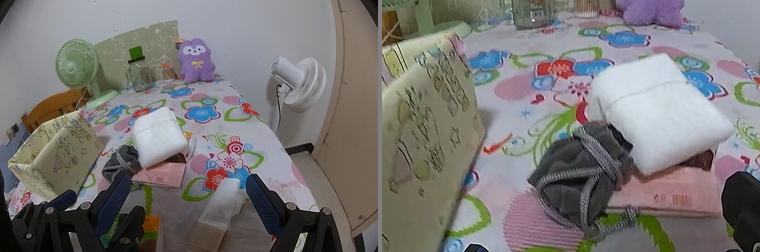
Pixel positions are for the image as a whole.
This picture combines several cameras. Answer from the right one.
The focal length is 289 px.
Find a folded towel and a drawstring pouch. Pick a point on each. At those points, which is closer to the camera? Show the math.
Folded towel: pixel (660, 116), depth ~ 17.9 cm
Drawstring pouch: pixel (581, 172), depth ~ 15.5 cm
Compare the depths: 15.5 < 17.9
Closer: drawstring pouch
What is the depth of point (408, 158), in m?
0.122
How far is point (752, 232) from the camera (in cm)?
7.1
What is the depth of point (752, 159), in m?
0.218
